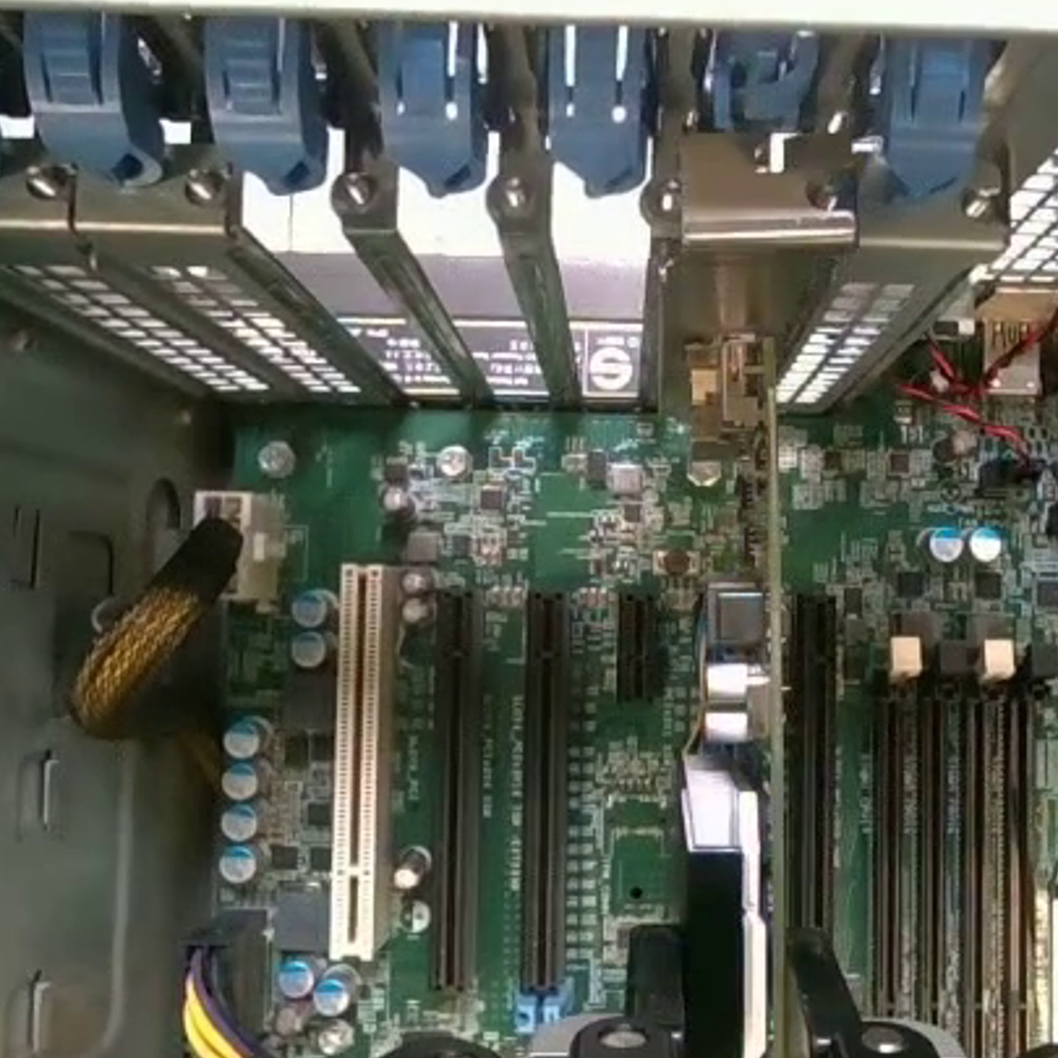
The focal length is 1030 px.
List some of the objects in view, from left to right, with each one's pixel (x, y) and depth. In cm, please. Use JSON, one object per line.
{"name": "blue plastic latch", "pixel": [90, 84], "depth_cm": 11.8}
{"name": "yellow and black wire bundle", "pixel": [116, 675], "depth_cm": 17.0}
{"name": "blue plastic latch", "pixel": [262, 82], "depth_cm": 11.8}
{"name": "white pci slot", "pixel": [364, 897], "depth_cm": 22.4}
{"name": "blue plastic latch", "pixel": [432, 116], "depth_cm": 12.1}
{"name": "black memory slot", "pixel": [455, 845], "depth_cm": 23.5}
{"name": "black memory slot", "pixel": [547, 615], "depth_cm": 23.7}
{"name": "blue plastic latch", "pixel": [596, 74], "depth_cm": 11.9}
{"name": "blue plastic latch", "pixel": [761, 82], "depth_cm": 12.6}
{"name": "black memory slot", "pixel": [813, 659], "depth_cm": 23.8}
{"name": "black memory slot", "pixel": [889, 735], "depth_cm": 23.9}
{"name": "blue plastic latch", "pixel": [931, 90], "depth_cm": 11.9}
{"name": "black memory slot", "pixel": [933, 771], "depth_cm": 23.9}

